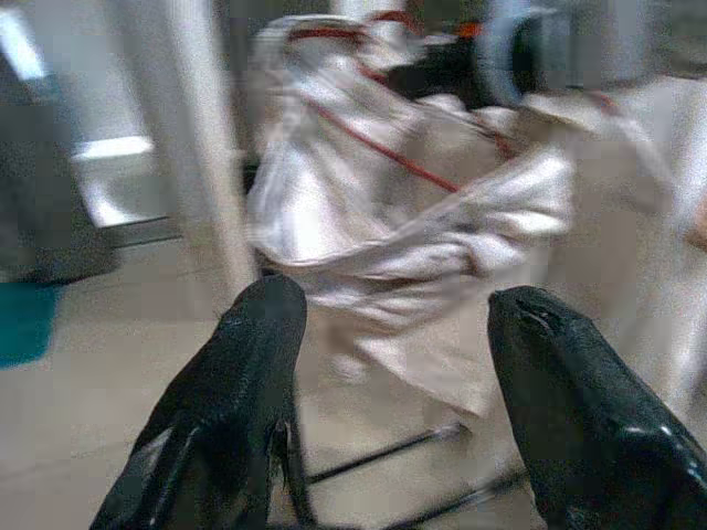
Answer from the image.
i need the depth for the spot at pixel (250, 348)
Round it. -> Approximately 7 cm.
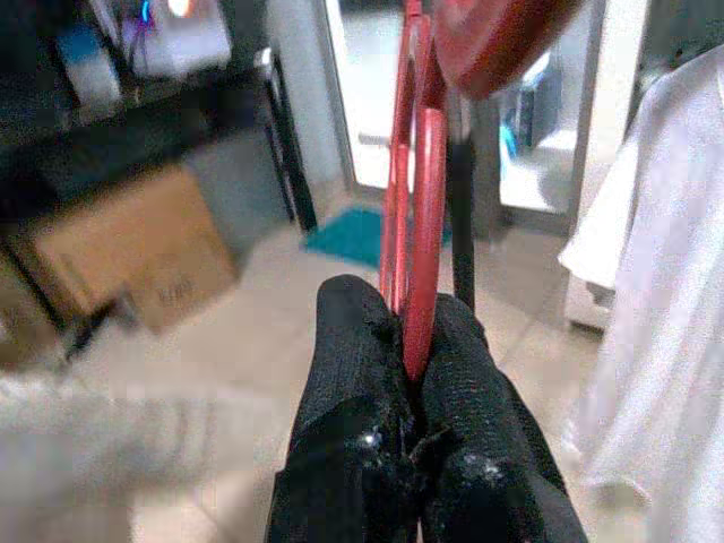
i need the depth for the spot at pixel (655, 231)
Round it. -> Approximately 41 cm.
